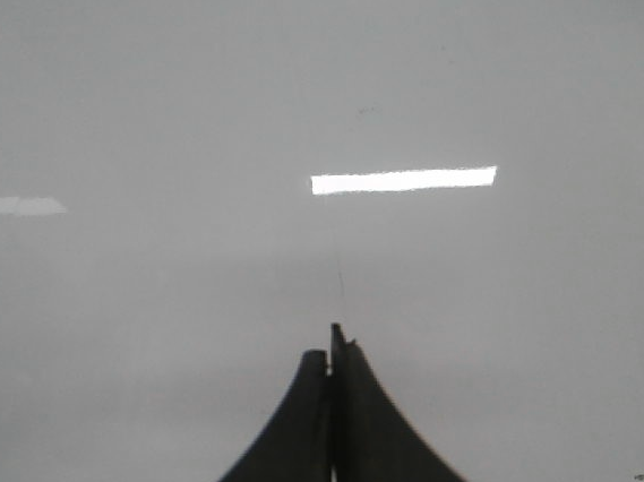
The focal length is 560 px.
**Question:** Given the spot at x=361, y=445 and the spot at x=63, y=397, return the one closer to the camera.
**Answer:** The spot at x=361, y=445

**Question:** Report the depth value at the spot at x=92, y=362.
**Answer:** About 32.6 cm

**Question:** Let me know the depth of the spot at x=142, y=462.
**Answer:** About 31.8 cm

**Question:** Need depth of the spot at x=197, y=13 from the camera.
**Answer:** About 31.6 cm

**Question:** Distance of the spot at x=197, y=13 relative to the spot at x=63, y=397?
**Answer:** About 23.4 cm

